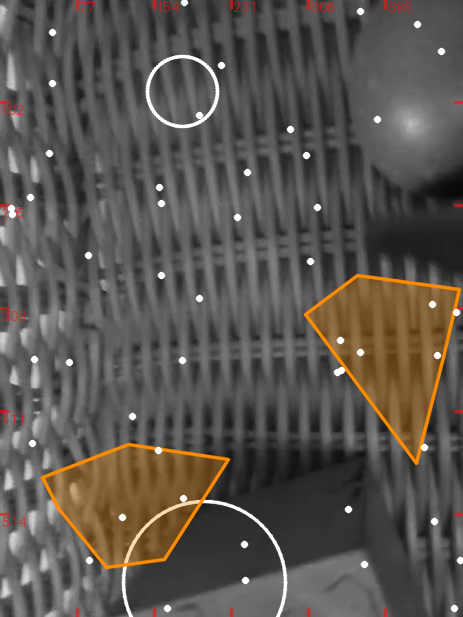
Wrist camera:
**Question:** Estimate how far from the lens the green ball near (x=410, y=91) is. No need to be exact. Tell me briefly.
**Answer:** 0.11 meters, roughly.

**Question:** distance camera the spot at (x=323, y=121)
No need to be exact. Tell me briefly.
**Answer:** Close to 0.14 meters.

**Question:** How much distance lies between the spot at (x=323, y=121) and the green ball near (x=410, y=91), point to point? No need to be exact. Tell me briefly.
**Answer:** roughly 0.04 meters

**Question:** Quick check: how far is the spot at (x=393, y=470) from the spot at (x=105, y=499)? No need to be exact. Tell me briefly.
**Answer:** Best guess: 0.08 meters.

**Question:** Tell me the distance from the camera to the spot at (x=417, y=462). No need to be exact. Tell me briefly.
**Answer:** About 0.14 meters.

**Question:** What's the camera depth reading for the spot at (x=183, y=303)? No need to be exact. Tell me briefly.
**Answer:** Maybe 0.15 meters.

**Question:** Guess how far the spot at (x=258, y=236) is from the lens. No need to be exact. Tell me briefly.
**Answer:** About 0.15 meters from the camera.

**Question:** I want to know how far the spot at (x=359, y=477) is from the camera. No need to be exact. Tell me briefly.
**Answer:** Its depth is about 0.13 meters.

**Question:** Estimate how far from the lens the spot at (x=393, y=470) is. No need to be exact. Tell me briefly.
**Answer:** Somewhere near 0.14 meters.

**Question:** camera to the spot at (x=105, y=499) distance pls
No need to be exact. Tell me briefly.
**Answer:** The depth is 0.16 meters.

